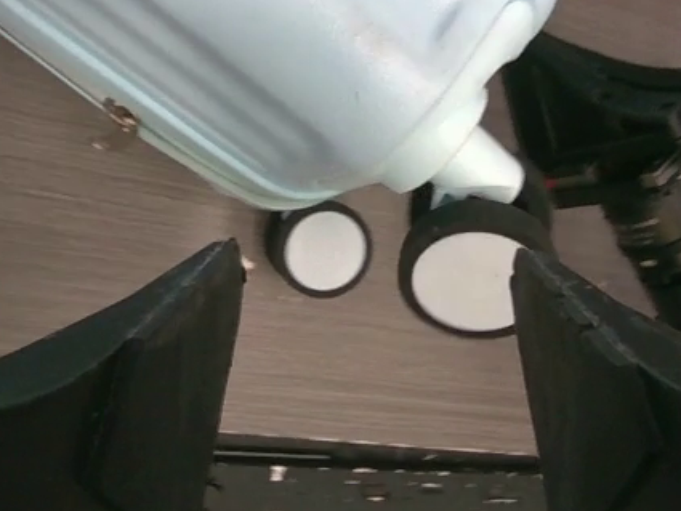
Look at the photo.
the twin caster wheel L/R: right
